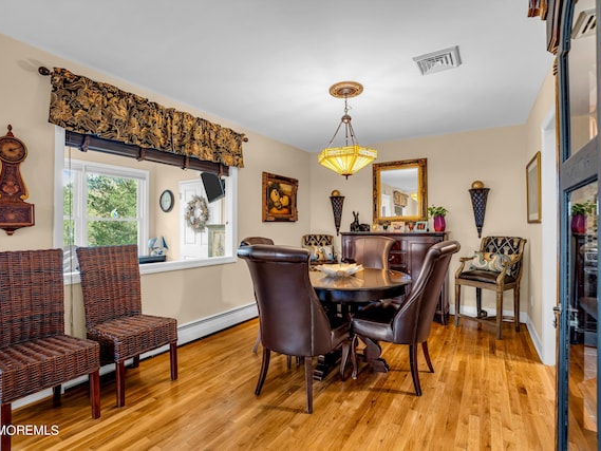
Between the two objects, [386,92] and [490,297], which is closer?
[386,92]

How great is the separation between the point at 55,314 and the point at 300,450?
71.1 inches

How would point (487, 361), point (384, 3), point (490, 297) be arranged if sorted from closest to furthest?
point (384, 3) < point (487, 361) < point (490, 297)

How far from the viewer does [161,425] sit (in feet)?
6.58

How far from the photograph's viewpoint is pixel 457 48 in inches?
93.1

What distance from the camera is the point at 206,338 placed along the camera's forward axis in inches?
141

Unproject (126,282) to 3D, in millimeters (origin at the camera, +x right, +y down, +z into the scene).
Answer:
(-1413, 463, 2671)

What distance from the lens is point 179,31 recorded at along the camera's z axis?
214cm

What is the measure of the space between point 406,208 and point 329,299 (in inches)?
116

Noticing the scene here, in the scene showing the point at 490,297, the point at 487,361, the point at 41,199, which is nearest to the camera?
the point at 41,199

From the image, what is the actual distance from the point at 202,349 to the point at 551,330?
122 inches

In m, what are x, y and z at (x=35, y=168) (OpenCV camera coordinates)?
(-1.86, -0.40, 2.30)

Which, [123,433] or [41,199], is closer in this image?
[123,433]

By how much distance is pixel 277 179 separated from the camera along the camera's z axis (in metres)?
4.83

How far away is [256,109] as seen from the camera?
358 centimetres

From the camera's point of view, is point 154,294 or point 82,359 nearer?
point 82,359

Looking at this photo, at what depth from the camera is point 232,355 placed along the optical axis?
3.10m

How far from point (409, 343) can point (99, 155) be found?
474 centimetres

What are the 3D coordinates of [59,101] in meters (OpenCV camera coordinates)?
(-1.75, -0.90, 2.38)

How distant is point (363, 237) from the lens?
14.5 feet

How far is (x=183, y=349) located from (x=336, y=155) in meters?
2.38

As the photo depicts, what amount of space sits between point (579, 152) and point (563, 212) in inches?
11.0

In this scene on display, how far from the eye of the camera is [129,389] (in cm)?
244
